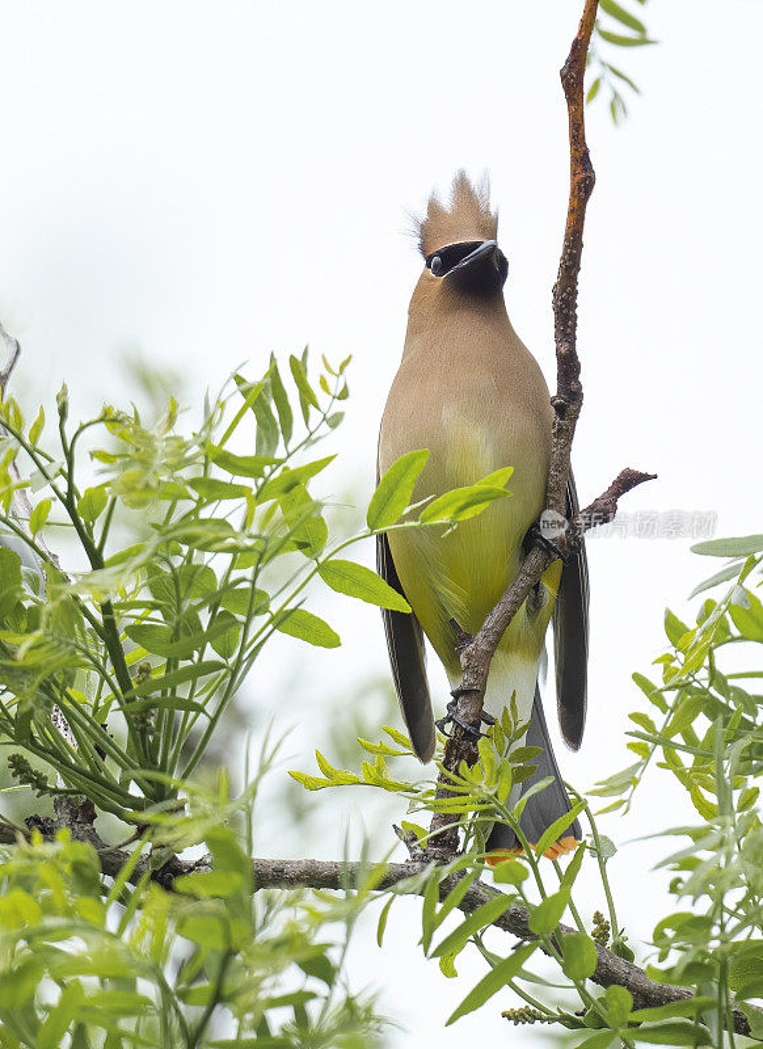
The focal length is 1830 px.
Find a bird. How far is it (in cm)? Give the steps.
Position in the image: (481, 554)
Edge pixels: (455, 176), (518, 847)
Size in pixels = sqrt((518 - 455)**2 + (847 - 176)**2) = 674 px
Real size ~ 15.5 cm
Depth = focal length * real size / size in pixels = 1830 * 15.5 / 674 = 42.1 cm
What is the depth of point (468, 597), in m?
0.413
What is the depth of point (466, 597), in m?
0.414
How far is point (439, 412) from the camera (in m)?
0.408
